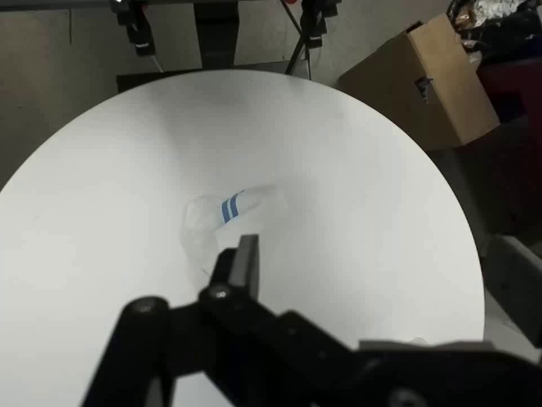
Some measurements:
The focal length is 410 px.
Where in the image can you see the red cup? I don't see a red cup.
Where in the image can you see a round white table? (101,226)
What's the camera depth reading for the surface at (11,319)? No need to be exact. 0.67 m.
If I'm looking through this camera, how far away is the surface at (296,344)? No need to be exact. Roughly 0.09 m.
